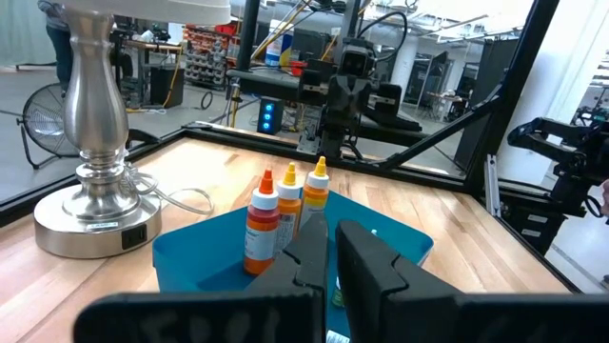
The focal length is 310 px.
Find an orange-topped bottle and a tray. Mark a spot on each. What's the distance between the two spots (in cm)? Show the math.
Orange-topped bottle: pixel (263, 211), depth ~ 33.3 cm
Tray: pixel (197, 252), depth ~ 32.4 cm
Difference across the image ~ 8.1 cm
Depth difference = 33.3 - 32.4 = 0.9 cm
Straight-line distance = sqrt(difference across the image**2 + depth difference**2) = sqrt(8.1**2 + 0.9**2) = 8.1 cm
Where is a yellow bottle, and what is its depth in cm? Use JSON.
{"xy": [316, 191], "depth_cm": 39.3}
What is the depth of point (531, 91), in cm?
335.5
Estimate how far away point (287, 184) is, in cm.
35.7
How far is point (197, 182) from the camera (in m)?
0.636
